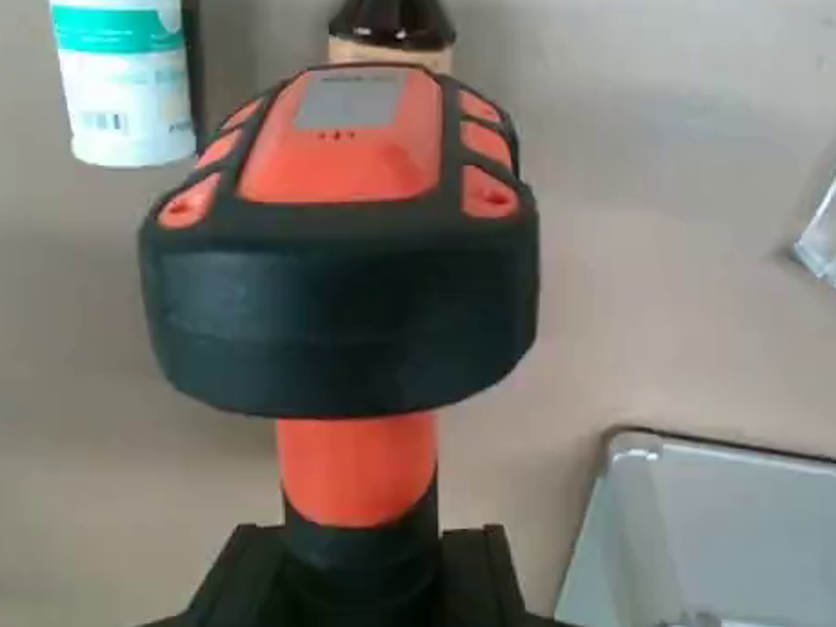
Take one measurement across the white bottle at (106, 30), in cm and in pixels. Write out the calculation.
True size ≈ 4.2 cm
Edges: (56, 35), (181, 24)
Size in the image = √((181 - 56)² + (35 - 24)²) = 125 px
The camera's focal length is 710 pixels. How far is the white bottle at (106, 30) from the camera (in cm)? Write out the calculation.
Distance from the camera = focal length × true size / size in the image = 710 × 4.2 / 125 = 23.9 cm
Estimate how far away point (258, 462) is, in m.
0.38
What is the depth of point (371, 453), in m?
0.10
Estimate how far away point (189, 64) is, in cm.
27.7
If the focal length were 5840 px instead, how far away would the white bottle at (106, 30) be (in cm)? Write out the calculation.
Distance from the camera = focal length × true size / size in the image = 5840 × 4.2 / 125 = 196.2 cm
